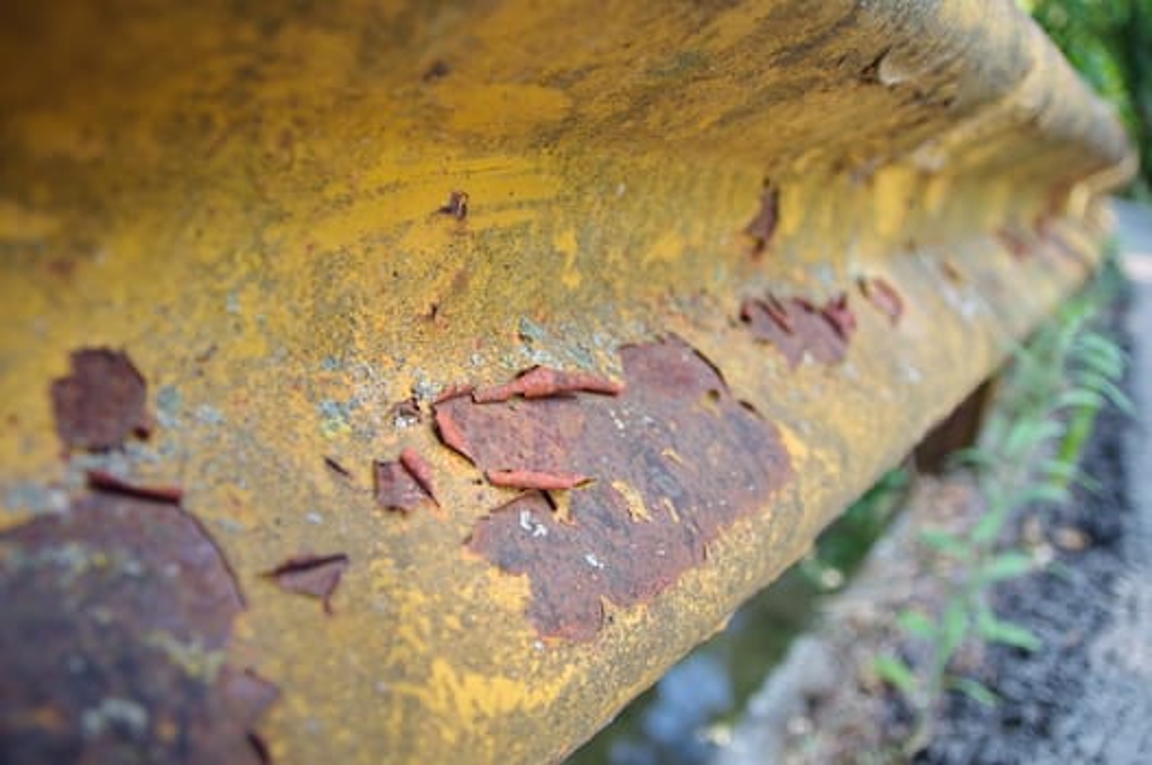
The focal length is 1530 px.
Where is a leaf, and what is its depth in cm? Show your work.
Location: (1006, 632)
Edge pixels: (978, 621), (1041, 645)
Span in pixels = sqrt((1041 - 978)^2 + (645 - 621)^2) = 67 px
True span: about 5.0 cm
Depth = focal length * true span / span in pixels = 1530 * 5.0 / 67 = 114.2 cm
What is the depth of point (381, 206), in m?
0.670
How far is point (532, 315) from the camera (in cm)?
73.8
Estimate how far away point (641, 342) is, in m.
0.788
